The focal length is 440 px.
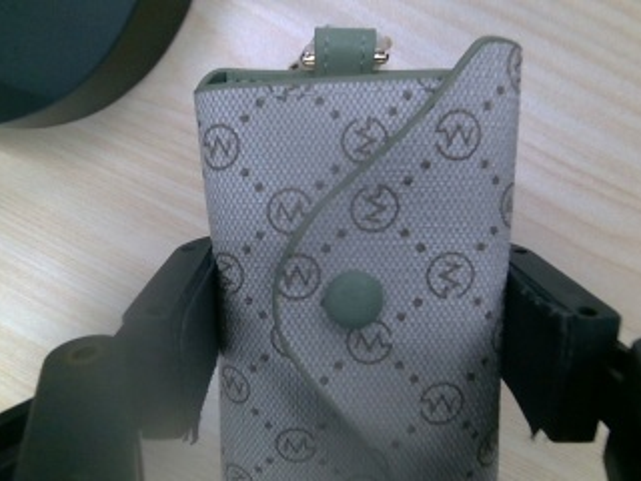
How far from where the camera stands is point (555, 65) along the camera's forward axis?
0.150m

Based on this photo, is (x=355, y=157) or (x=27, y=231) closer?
(x=355, y=157)

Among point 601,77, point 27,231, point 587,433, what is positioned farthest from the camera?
point 27,231

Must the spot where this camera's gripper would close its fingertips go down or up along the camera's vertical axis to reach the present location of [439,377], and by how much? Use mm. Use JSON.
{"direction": "down", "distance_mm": 19}

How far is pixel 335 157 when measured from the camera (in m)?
0.075

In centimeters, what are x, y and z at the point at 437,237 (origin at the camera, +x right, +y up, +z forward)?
(2.0, 0.1, 7.5)

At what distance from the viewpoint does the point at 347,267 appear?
7.7 centimetres

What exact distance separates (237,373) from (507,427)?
0.144m

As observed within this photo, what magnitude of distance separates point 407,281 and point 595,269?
0.124 m

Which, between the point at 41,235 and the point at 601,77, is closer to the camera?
the point at 601,77

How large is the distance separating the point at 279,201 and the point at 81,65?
0.127 meters

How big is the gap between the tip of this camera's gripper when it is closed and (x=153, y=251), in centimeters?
9.4

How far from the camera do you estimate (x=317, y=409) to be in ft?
0.271

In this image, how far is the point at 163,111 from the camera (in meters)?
0.160

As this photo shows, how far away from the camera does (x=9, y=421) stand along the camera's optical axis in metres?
0.061

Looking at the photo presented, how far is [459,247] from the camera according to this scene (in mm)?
76

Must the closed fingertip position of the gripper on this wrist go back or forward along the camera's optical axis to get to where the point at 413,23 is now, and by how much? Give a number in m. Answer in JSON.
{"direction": "forward", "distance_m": 0.037}

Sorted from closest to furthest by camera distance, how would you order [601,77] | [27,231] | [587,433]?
[587,433] → [601,77] → [27,231]

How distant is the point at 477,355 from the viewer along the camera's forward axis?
8.0cm

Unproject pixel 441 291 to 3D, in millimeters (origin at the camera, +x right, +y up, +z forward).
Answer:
(21, -9, 77)

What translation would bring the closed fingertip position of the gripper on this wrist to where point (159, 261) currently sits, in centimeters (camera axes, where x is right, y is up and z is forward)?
(-7.1, -0.2, 6.0)

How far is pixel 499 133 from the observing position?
73 mm

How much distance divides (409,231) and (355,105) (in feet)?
0.076

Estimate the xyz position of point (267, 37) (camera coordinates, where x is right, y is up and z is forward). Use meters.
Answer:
(-0.019, 0.072, 0.153)

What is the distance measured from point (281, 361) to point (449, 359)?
0.031 metres

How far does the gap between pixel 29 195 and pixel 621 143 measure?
0.223 m

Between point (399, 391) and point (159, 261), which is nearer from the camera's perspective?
point (399, 391)
